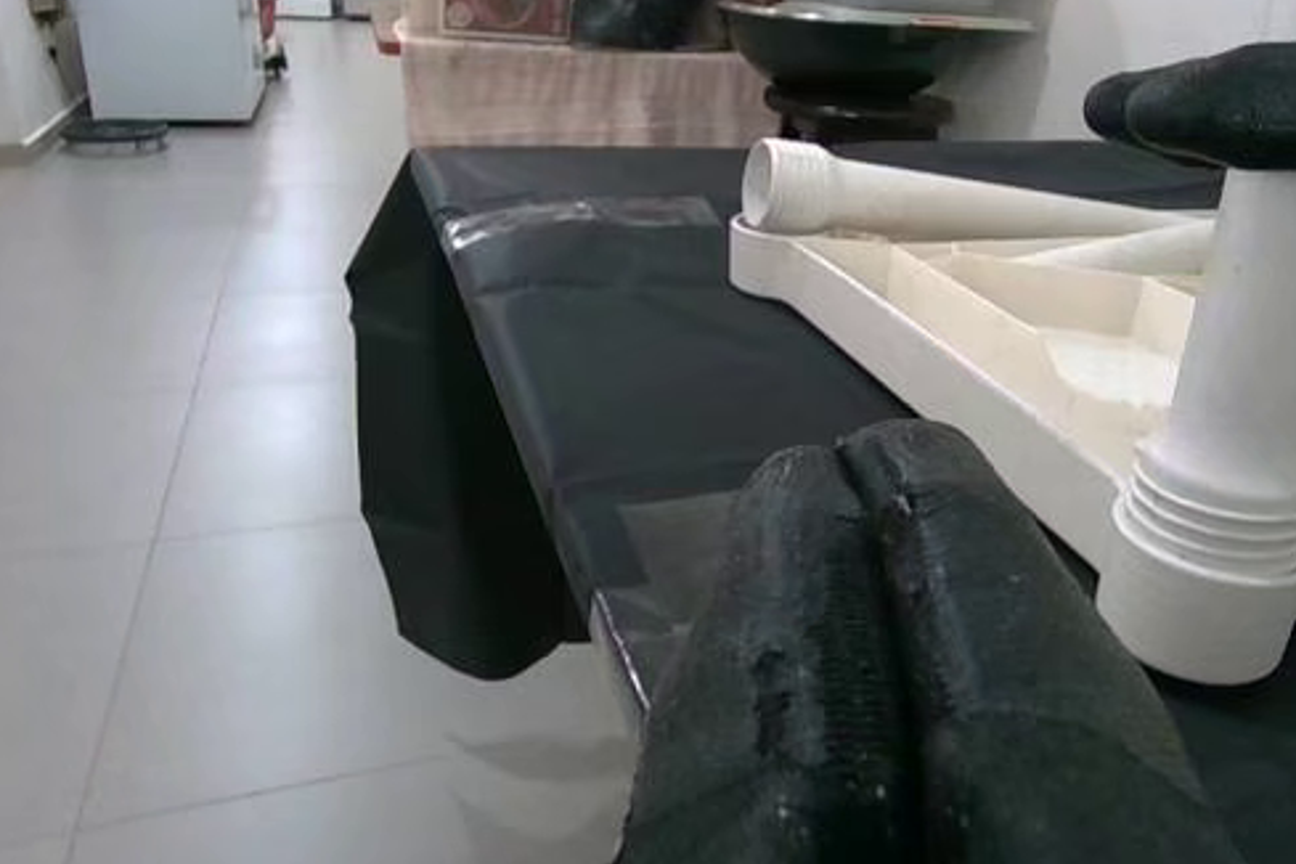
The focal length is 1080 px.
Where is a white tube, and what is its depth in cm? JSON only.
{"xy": [801, 189], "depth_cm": 55.1}
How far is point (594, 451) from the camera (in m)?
0.419
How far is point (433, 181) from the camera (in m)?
0.764
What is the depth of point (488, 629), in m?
1.031
